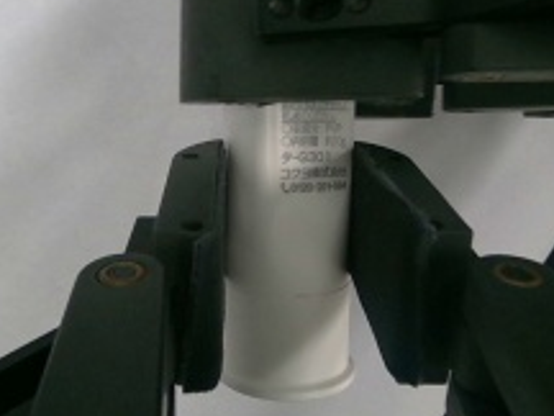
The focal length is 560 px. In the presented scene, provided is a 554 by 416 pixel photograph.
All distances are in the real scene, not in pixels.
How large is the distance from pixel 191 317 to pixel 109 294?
0.013m

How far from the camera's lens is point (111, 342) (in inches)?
2.37

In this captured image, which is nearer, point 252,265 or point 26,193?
point 252,265

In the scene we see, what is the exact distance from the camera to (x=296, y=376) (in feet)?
0.328

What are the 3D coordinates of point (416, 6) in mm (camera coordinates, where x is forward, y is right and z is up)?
(72, 18, 26)

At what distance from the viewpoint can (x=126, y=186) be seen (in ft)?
0.499

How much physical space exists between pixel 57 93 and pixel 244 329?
86 mm

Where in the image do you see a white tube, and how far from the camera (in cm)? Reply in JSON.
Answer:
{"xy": [293, 250], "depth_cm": 9.5}

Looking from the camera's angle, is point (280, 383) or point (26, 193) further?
point (26, 193)

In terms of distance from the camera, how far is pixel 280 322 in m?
0.097

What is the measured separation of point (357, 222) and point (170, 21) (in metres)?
0.089

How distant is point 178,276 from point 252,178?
0.081ft

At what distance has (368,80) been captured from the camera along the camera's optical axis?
7.9 centimetres

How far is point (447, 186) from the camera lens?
18.8cm

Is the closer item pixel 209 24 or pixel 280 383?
pixel 209 24

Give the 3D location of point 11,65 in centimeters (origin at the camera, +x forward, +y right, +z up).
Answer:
(13.9, -6.9, 3.7)

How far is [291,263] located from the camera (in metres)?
0.095

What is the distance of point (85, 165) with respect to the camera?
5.82 inches
